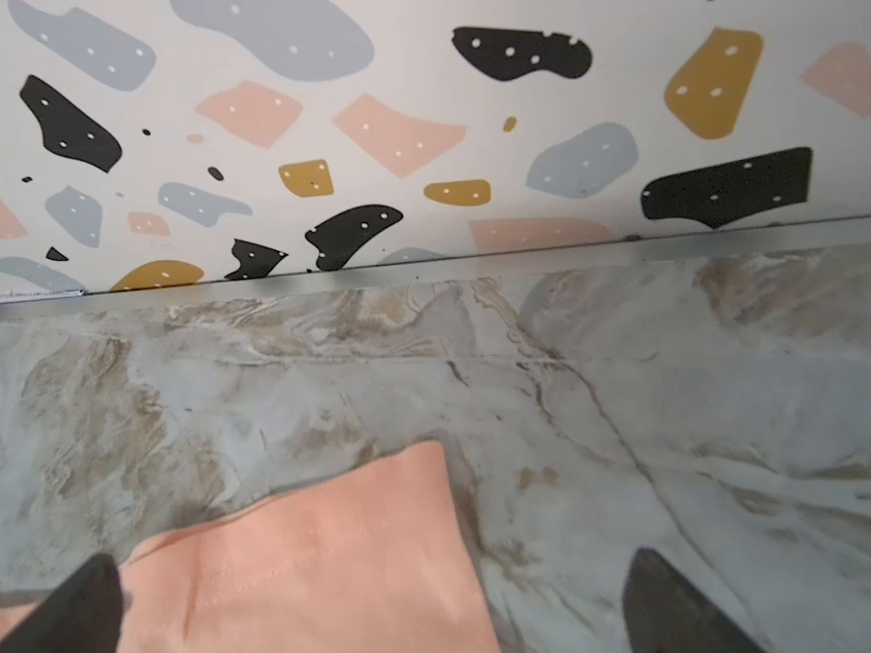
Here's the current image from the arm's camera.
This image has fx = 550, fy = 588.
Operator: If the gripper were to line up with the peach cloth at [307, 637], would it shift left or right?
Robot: Left
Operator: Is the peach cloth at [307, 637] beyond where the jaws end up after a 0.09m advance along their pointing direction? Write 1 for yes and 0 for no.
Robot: 0
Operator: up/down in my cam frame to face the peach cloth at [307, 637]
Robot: Down
